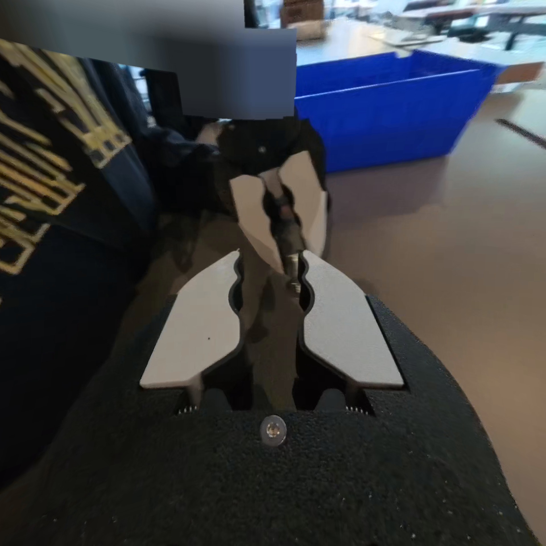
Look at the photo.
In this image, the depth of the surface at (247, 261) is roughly 24.9cm.
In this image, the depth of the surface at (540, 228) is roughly 23.7cm.
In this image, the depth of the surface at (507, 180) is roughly 29.8cm.
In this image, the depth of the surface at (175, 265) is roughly 25.6cm.
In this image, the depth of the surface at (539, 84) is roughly 261.9cm.
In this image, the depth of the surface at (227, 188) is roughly 19.6cm.
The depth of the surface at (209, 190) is 30.1cm.
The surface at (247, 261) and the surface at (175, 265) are 8.2cm apart.
